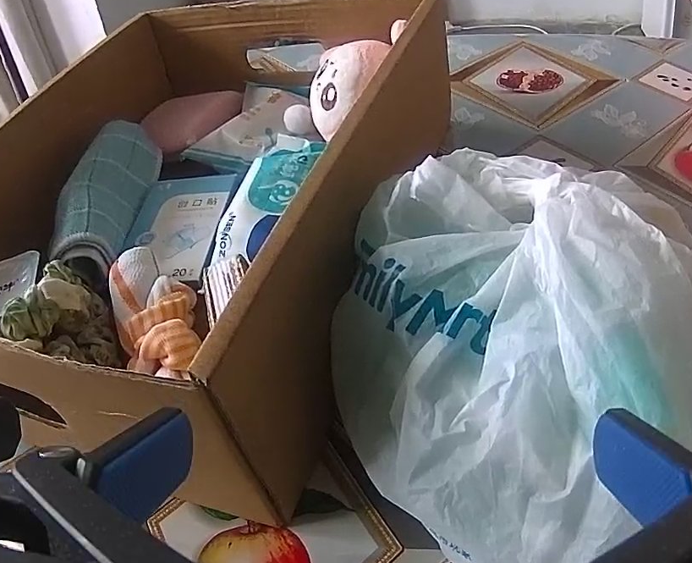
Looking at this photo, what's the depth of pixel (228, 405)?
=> 239 mm
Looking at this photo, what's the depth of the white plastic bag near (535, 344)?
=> 243 mm
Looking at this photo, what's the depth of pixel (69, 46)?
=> 1638 mm
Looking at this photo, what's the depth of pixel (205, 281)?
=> 373 mm
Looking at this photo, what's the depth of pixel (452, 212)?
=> 294 mm
